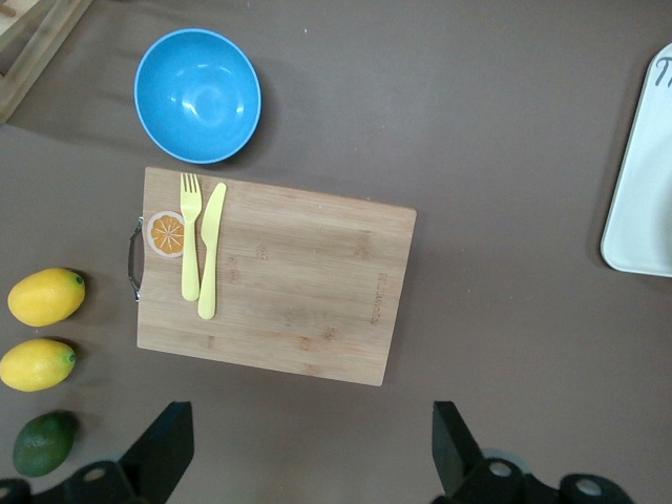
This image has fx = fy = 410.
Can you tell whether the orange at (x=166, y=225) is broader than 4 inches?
No.

